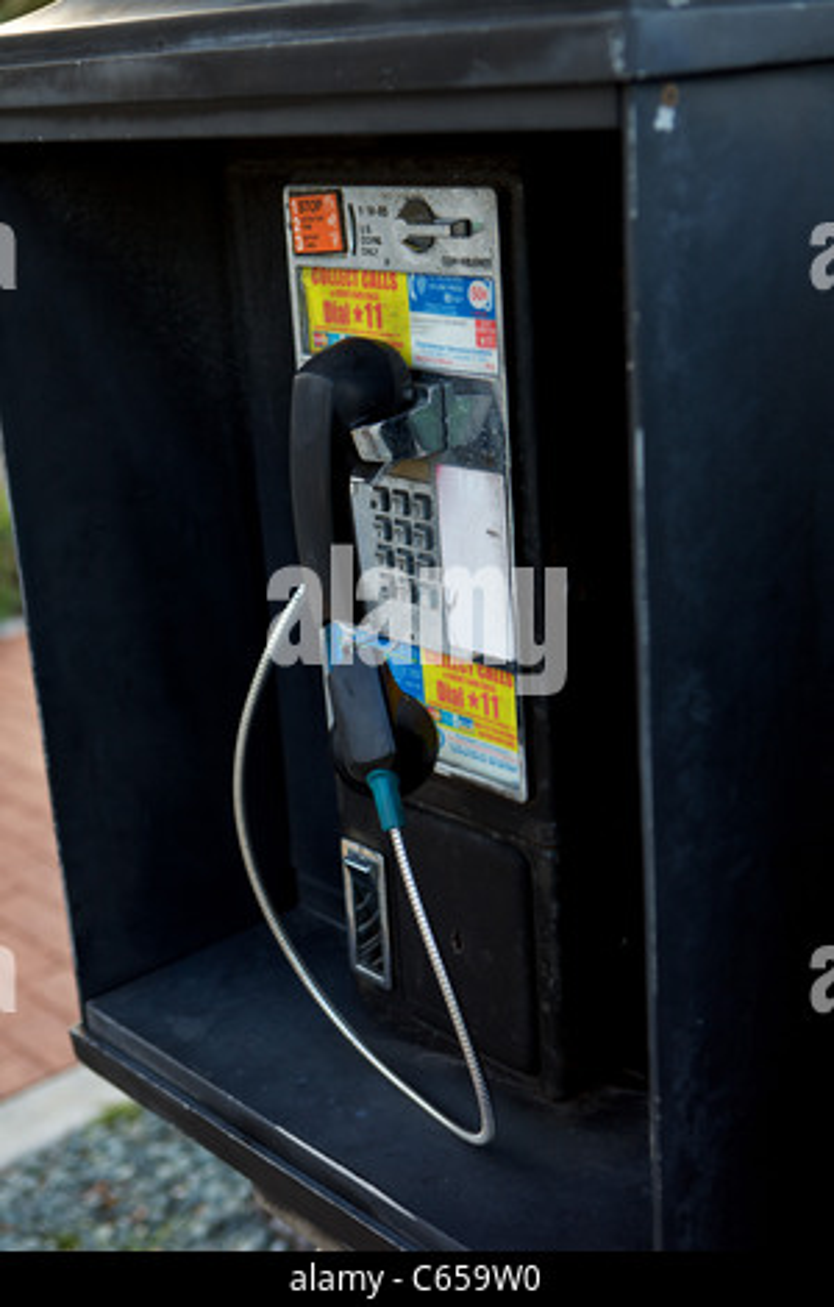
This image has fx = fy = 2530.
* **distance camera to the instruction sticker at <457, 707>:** 4.2 feet
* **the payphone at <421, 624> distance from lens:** 4.2 feet
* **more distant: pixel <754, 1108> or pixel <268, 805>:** Pixel <268, 805>
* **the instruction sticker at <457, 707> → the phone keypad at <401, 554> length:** 0.3 feet
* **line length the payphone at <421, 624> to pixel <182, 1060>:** 1.0 feet
